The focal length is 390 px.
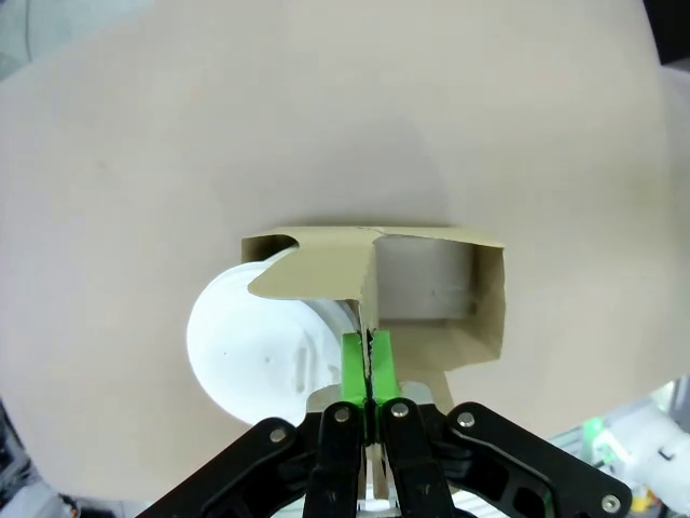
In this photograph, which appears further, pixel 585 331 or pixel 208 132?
pixel 585 331

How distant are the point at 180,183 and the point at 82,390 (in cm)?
29.6

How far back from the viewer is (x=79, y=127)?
347 millimetres

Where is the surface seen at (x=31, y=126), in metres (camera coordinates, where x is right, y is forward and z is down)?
(-0.378, 0.343, -0.167)

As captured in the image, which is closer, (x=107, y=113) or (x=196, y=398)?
(x=107, y=113)

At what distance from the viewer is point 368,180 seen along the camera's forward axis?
36.7cm

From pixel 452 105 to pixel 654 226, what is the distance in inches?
11.96

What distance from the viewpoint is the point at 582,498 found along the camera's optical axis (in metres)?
0.07

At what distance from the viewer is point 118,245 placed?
0.37m

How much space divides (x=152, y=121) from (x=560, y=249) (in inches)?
17.81

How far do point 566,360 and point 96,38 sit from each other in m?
0.67

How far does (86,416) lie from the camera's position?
0.41m

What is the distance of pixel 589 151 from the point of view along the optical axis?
0.36m

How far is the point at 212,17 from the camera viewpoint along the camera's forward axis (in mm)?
333

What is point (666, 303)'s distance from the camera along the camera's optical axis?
0.40m

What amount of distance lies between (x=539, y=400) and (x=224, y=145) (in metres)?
0.45

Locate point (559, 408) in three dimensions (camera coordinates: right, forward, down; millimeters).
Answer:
(269, 418, 180)

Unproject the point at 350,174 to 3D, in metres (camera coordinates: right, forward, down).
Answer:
(0.006, 0.365, -0.086)

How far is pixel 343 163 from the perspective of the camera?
1.193 ft

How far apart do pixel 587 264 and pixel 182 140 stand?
1.493ft
